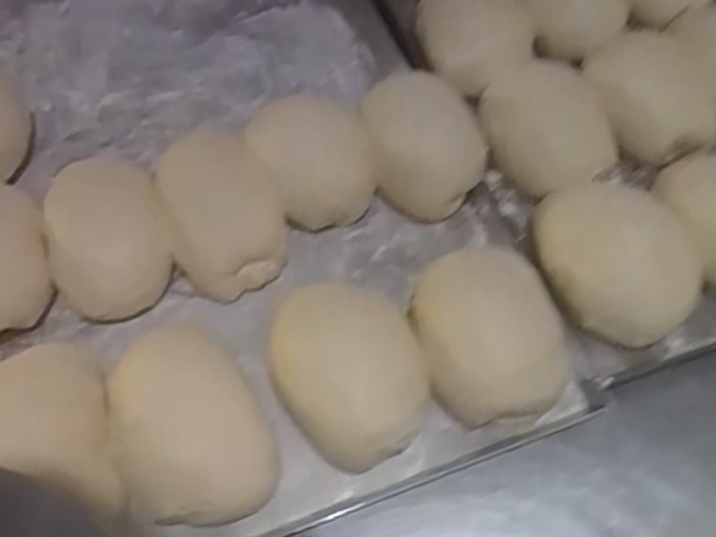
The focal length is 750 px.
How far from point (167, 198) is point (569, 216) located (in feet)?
0.94

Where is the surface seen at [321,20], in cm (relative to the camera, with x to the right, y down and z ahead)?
(-3.6, -24.3, 73.2)

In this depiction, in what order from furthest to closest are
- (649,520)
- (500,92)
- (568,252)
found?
(500,92)
(568,252)
(649,520)

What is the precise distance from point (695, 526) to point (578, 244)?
18.5cm

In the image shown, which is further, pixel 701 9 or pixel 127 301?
pixel 701 9

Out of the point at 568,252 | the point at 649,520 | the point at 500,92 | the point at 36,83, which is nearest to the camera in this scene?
the point at 649,520

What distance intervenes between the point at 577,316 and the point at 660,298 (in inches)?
2.13

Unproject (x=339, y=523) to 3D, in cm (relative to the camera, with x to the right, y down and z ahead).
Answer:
(-1.1, 15.4, 45.0)

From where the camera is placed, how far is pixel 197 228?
21.12 inches

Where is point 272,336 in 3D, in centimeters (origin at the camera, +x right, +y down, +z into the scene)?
(-5.4, 4.3, 47.1)

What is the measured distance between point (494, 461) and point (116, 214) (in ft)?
1.04

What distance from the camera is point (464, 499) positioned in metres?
0.46

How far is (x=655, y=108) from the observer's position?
59.6cm

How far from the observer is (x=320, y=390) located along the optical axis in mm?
441

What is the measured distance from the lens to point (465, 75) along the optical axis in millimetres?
611

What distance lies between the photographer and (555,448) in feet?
1.53

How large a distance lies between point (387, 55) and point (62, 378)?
1.365ft

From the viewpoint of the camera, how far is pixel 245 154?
0.57 meters

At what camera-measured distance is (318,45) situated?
27.90 inches

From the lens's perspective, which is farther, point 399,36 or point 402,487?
point 399,36

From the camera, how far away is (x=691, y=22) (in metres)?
0.67

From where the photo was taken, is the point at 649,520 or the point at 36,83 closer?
the point at 649,520

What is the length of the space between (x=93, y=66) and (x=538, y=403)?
517mm
